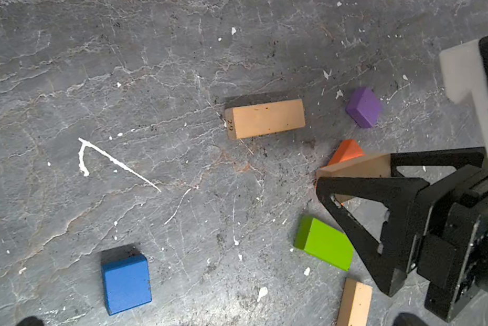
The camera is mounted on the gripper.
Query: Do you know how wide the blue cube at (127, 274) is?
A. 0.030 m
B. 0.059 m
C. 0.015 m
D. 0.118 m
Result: A.
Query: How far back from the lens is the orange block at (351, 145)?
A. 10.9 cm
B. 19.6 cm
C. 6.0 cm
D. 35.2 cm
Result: D.
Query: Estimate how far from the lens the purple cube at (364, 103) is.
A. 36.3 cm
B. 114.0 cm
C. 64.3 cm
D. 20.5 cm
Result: A.
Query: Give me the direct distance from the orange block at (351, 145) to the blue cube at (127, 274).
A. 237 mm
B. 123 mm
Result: A.
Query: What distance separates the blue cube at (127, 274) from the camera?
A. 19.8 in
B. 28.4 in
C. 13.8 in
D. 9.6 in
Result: D.
